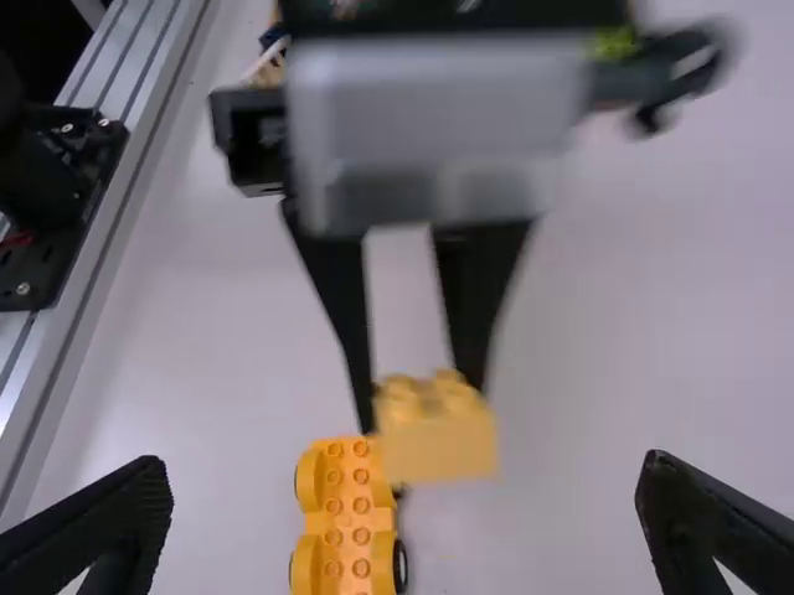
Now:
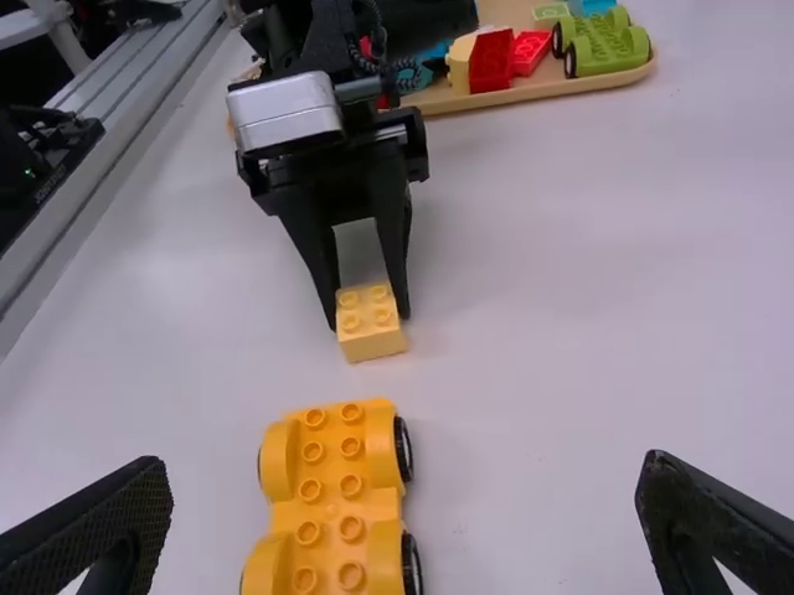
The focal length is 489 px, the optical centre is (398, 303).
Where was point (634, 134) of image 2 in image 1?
[616, 167]
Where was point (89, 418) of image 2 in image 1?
[161, 423]
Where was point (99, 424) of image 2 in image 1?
[169, 429]
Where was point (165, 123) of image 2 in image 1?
[180, 106]
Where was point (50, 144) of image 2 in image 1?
[82, 157]
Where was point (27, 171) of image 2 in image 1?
[75, 195]
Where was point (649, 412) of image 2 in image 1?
[578, 451]
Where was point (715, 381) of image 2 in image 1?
[631, 429]
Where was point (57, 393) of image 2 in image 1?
[132, 399]
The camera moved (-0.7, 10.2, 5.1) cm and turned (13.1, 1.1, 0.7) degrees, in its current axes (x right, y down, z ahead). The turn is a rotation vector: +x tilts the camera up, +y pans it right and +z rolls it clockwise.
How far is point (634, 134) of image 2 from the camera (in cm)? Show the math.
Same point in image 1: (616, 167)
Lens distortion: small
Corrected for the turn = (616, 167) rotated by (-13.1, -1.1, -0.7) degrees = (596, 280)
Shift in y = 280 - 134 = 146 px
Pixels from centre = 280 - 303 = -23 px
Depth = (focal length × move down - pixels from centre × move ahead) / shift = (489 × 10.2 - (-23) × 5.1) / 146 = (4987.8 - (-117.3)) / 146 = 5105.1 / 146 = 35.0 cm
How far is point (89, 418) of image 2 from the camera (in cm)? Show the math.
Same point in image 1: (161, 423)
Lens distortion: small
Corrected for the turn = (161, 423) rotated by (-13.1, -1.1, -0.7) degrees = (130, 556)
Shift in y = 556 - 418 = 138 px
Pixels from centre = 556 - 303 = 253 px
Depth = (focal length × move down - pixels from centre × move ahead) / shift = (489 × 10.2 - 253 × 5.1) / 138 = (4987.8 - 1290.3) / 138 = 3697.5 / 138 = 26.8 cm
